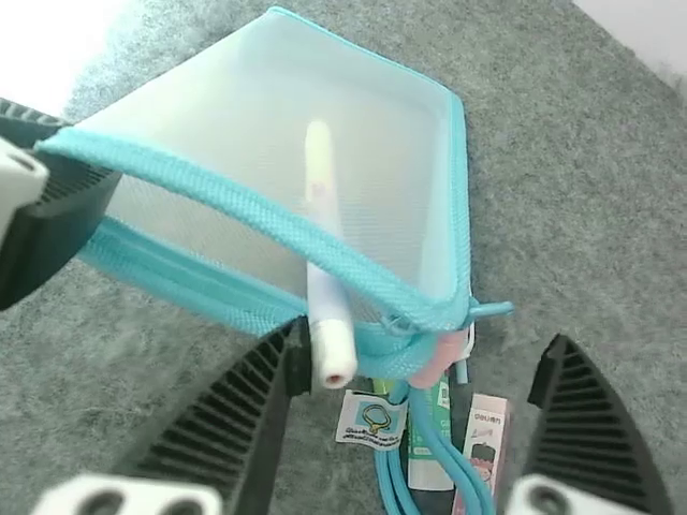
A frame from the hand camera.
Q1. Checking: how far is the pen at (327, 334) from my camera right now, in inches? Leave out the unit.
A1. 5

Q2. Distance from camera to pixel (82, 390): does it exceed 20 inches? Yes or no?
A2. No

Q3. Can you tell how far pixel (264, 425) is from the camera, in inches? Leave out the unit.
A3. 4

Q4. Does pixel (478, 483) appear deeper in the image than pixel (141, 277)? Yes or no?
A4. Yes

